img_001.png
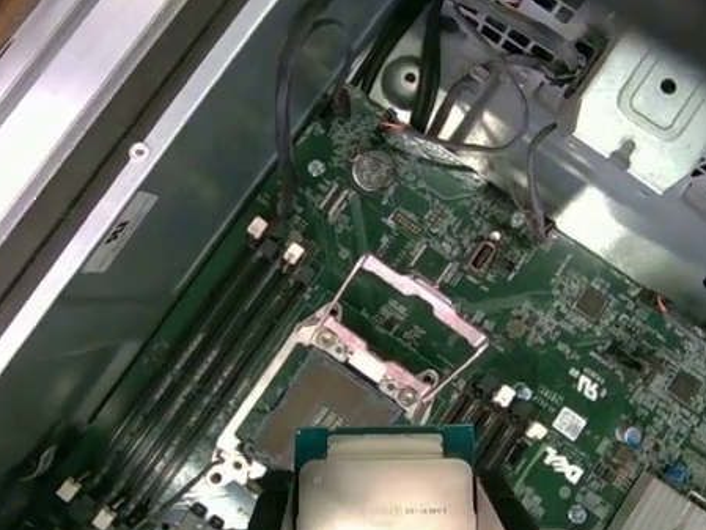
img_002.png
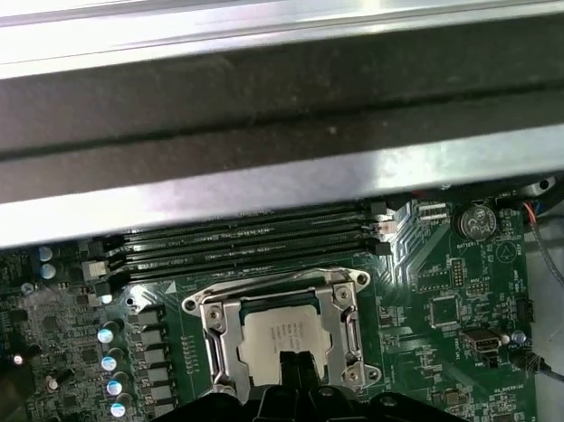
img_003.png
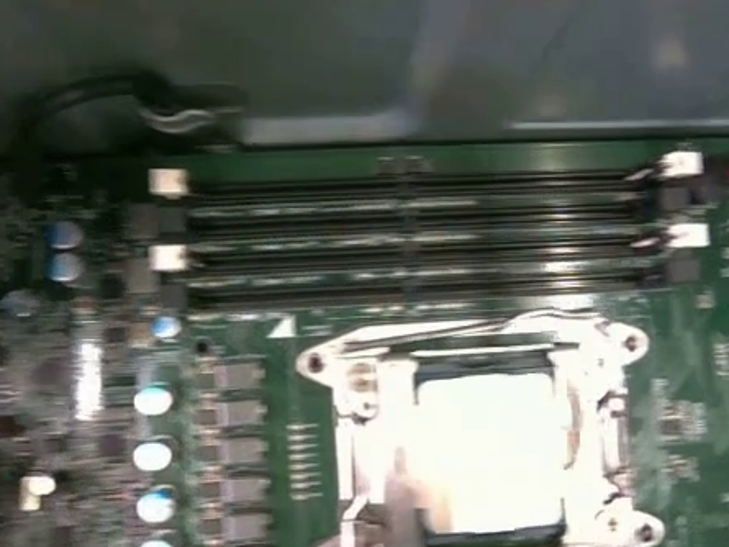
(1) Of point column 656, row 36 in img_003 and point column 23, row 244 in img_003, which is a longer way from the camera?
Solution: Point column 23, row 244 in img_003
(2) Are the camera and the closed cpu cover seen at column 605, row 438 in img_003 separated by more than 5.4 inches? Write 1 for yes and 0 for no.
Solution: 1
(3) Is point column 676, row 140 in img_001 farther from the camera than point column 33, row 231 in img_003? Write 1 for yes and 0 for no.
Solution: 1
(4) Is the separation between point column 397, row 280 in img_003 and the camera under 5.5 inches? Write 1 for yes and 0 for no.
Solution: 0
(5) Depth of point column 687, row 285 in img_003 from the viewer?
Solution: About 7.7 inches
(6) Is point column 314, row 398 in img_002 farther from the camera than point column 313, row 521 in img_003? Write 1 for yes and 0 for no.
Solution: 0
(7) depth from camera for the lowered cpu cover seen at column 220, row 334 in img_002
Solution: About 7.4 inches
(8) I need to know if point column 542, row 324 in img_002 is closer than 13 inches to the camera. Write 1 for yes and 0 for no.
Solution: 1
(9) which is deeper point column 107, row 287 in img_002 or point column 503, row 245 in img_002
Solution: Point column 503, row 245 in img_002
